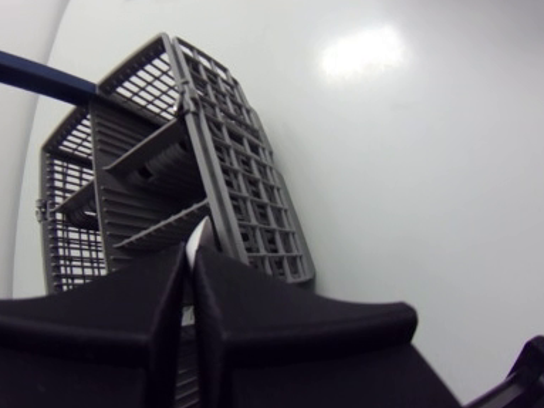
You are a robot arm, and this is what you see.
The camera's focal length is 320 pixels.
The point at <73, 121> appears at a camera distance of 198 mm.
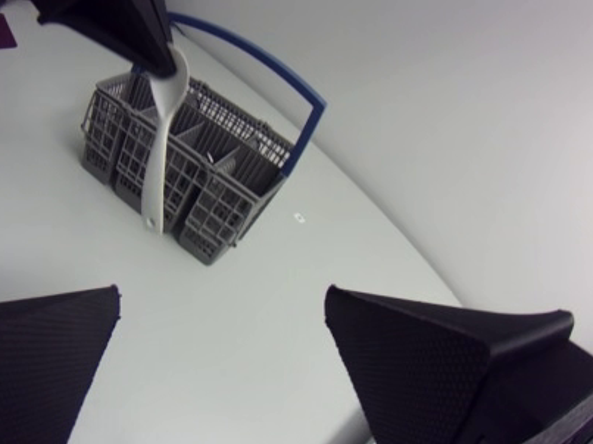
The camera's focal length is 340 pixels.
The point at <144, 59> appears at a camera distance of 147 mm.
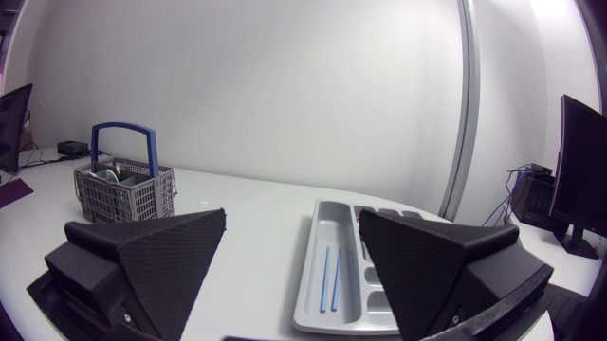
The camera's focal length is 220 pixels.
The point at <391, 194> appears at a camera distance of 834 mm.
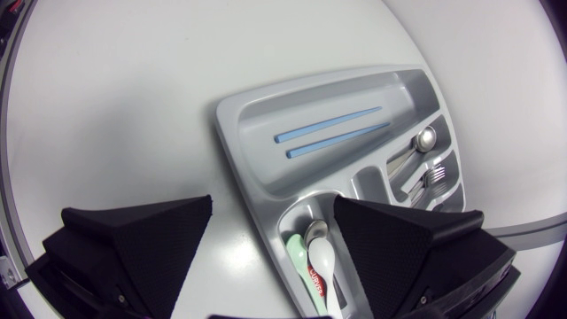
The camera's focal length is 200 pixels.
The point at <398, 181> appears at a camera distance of 228 mm.
